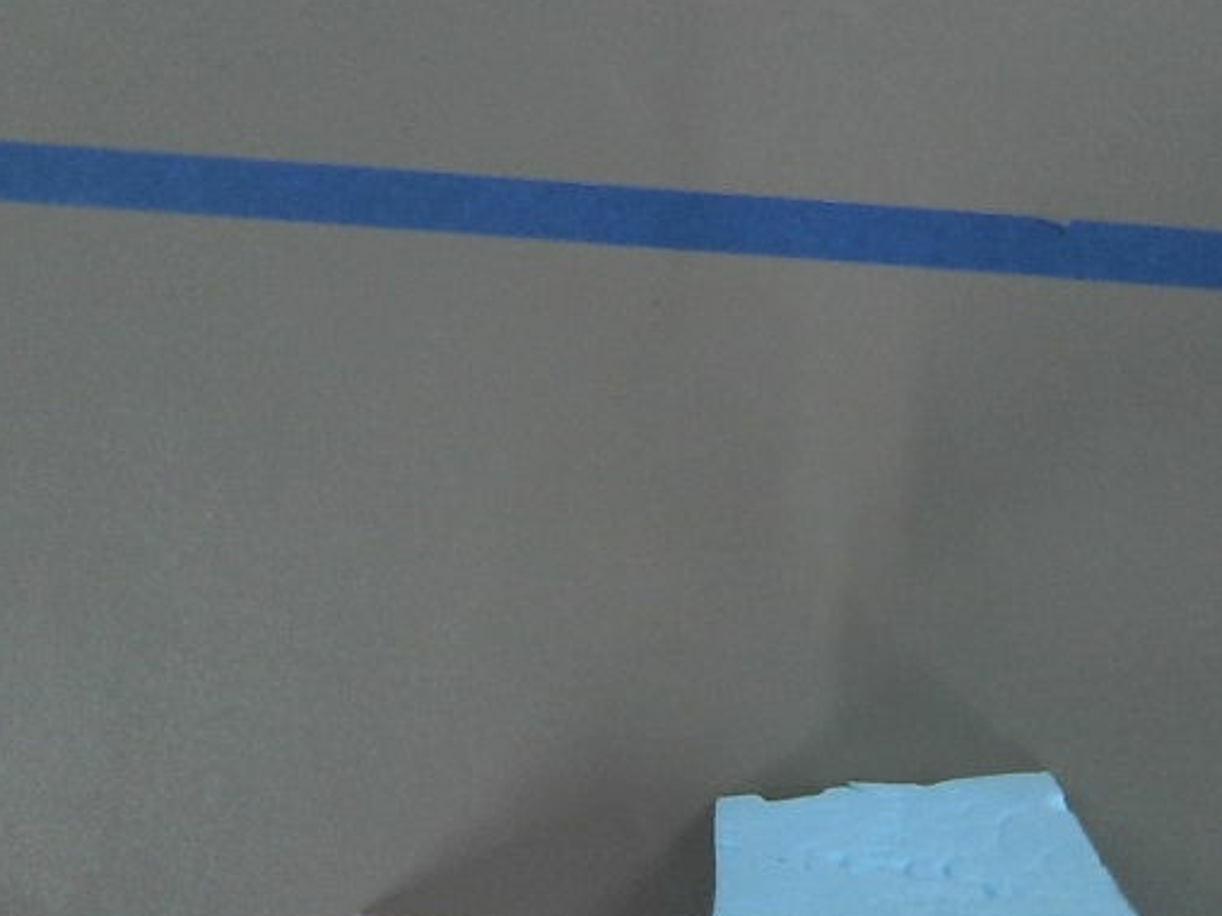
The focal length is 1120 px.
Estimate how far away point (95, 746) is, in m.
0.20
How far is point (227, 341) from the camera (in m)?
0.20
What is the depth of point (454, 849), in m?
0.21
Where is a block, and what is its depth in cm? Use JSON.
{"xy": [960, 895], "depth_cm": 16.6}
